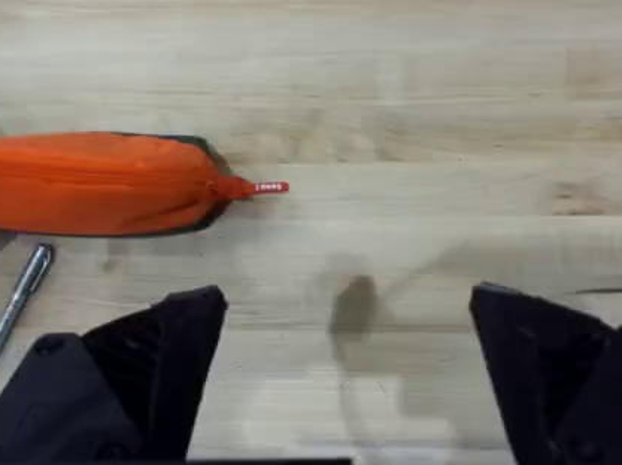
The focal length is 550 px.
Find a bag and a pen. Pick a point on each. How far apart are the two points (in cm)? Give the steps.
Bag: pixel (69, 182), depth ≈ 36.9 cm
Pen: pixel (6, 319), depth ≈ 45.6 cm
Offset across the image ≈ 14.1 cm
Depth offset = 45.6 - 36.9 = 8.7 cm
Straight-line distance = √(offset across the image² + depth offset²) = √(14.1² + 8.7²) = 16.6 cm
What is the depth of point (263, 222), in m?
0.445
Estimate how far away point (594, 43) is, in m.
0.425
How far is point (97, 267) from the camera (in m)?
0.459
